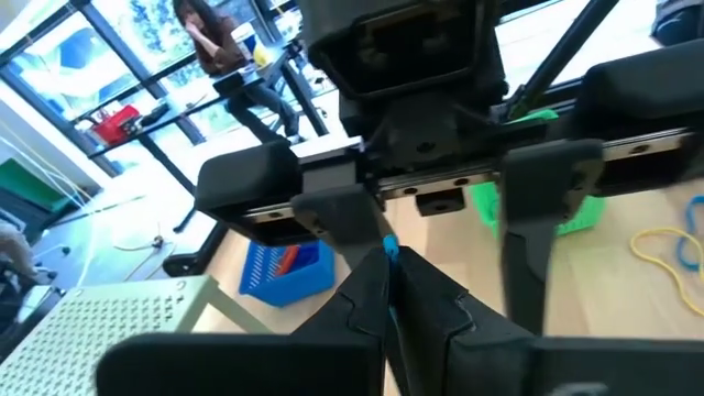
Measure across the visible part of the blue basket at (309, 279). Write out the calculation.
Real size ≈ 11.8 cm
Edge pixels: (243, 274), (333, 274)
Size in the image = 333 − 243 = 90 px
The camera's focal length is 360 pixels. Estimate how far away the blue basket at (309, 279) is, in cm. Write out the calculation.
Depth = focal length × real size / size in the image = 360 × 11.8 / 90 = 47.2 cm
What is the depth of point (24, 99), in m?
3.47
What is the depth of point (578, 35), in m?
0.39
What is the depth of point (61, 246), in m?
3.45
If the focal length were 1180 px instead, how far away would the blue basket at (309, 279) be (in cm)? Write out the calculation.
Depth = focal length × real size / size in the image = 1180 × 11.8 / 90 = 154.7 cm
